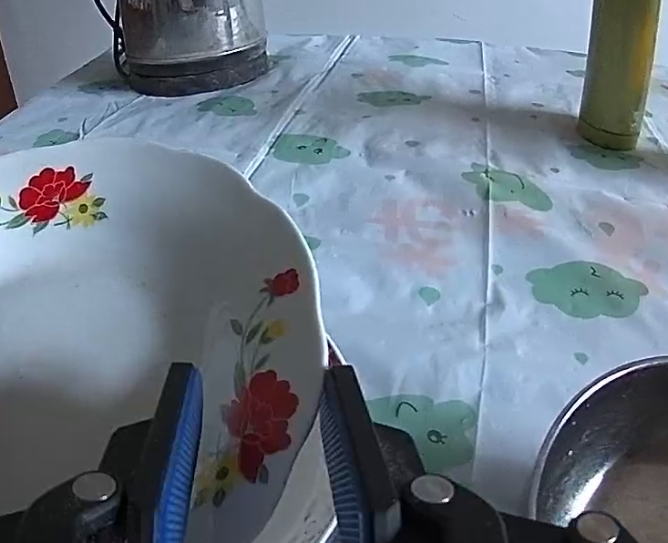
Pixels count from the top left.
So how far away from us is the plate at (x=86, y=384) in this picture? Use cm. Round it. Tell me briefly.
The plate at (x=86, y=384) lies at roughly 16 centimetres from the camera.
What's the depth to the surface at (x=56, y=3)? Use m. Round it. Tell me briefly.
In this image, the depth of the surface at (x=56, y=3) is roughly 1.84 metres.
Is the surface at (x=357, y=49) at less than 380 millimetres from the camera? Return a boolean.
False
